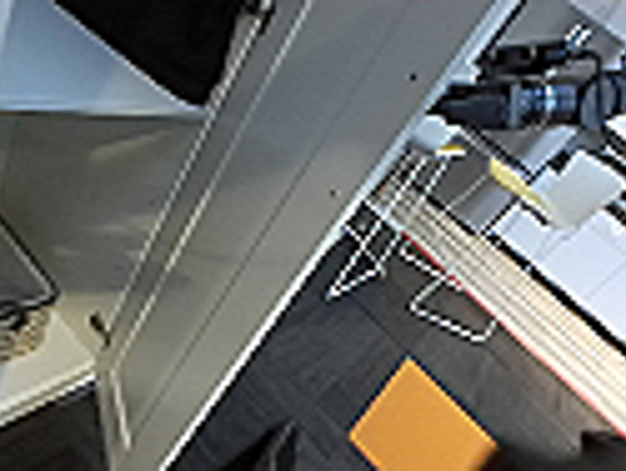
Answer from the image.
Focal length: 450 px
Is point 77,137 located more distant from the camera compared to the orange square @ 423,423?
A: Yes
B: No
B
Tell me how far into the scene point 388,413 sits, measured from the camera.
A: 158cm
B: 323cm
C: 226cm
A
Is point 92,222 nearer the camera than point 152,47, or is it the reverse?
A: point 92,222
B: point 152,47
B
